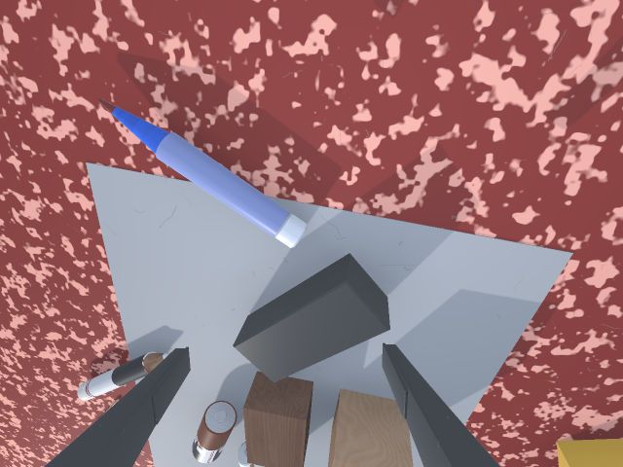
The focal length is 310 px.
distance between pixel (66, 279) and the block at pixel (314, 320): 19 cm.
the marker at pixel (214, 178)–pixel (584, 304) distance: 20 cm.
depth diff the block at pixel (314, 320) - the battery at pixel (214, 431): -7 cm.
